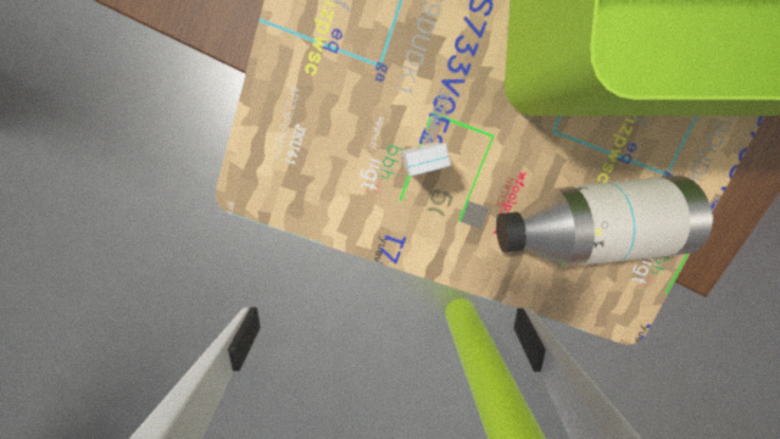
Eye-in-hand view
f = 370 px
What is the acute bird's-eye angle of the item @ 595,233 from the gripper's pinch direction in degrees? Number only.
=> 6
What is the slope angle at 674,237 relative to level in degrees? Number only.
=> 15
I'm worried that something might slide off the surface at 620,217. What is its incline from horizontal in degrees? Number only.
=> 20
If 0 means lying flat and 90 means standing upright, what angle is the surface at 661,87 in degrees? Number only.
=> 0
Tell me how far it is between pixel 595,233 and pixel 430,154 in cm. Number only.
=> 12.6
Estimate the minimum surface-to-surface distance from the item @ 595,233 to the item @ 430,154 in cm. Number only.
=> 5.9
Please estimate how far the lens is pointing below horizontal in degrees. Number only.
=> 78
